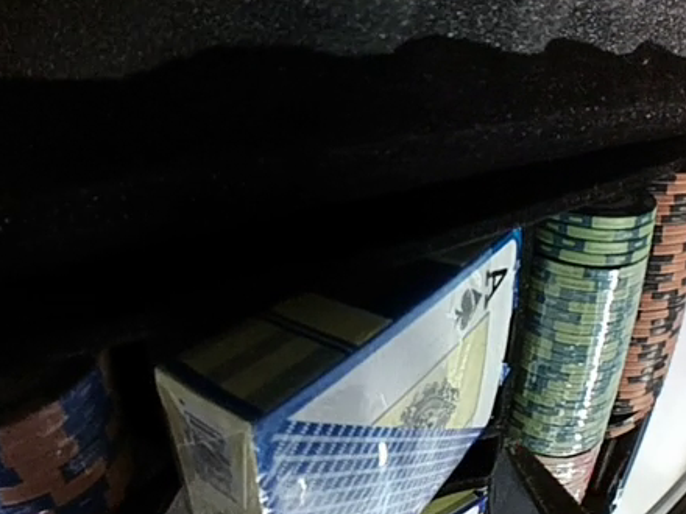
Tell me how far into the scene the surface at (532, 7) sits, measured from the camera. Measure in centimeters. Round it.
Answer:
The surface at (532, 7) sits about 7 centimeters away.
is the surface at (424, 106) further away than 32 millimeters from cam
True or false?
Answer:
true
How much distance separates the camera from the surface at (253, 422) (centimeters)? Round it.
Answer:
Its depth is about 6 centimeters.
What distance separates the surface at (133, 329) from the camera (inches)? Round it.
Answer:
Roughly 3 inches.
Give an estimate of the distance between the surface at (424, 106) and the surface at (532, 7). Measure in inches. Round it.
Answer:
I'd say 1 inch.
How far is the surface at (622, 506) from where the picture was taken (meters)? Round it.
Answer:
Close to 0.38 meters.
